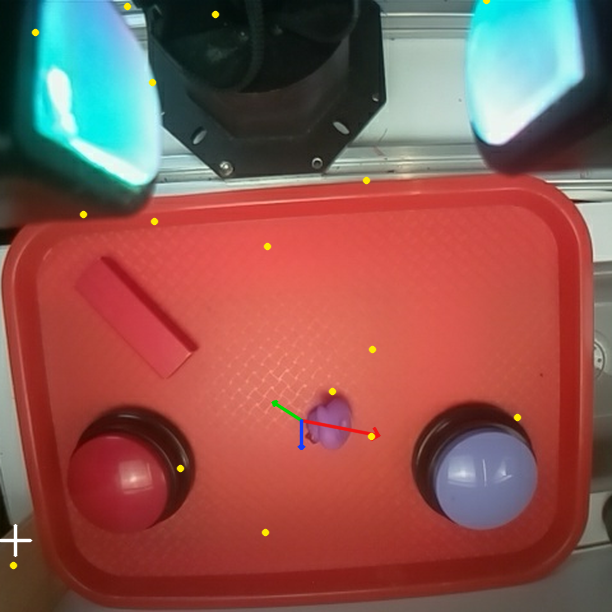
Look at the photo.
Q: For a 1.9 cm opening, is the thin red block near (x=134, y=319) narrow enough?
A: No
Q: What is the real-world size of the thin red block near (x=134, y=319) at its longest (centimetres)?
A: 9.2 cm
